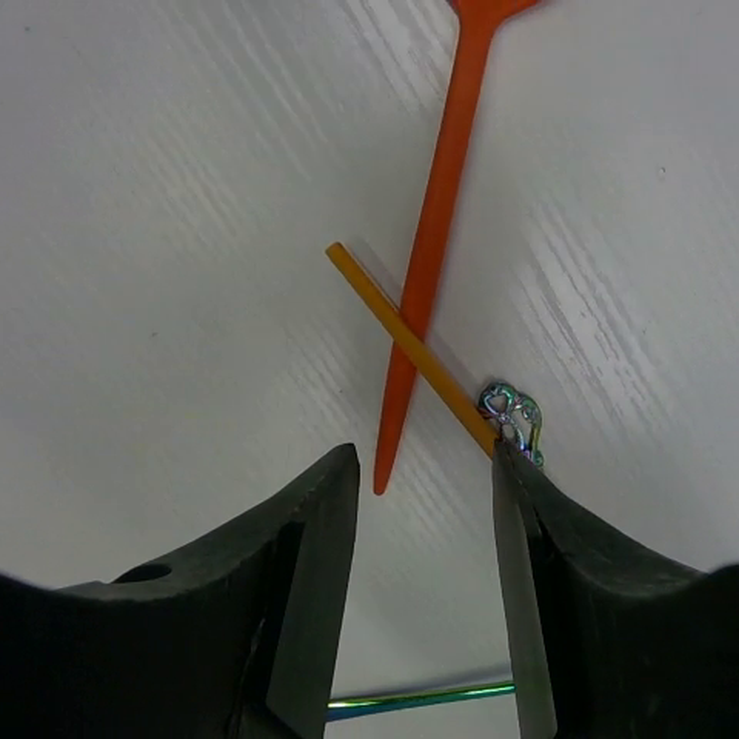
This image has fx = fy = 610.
how far in front of the tool tip is the orange spoon, along the approach
Report lengths in centimetres.

approx. 5.5 cm

does the gripper's pointing line pass within 2 cm of the orange spoon
Write 1 for yes and 0 for no.

0

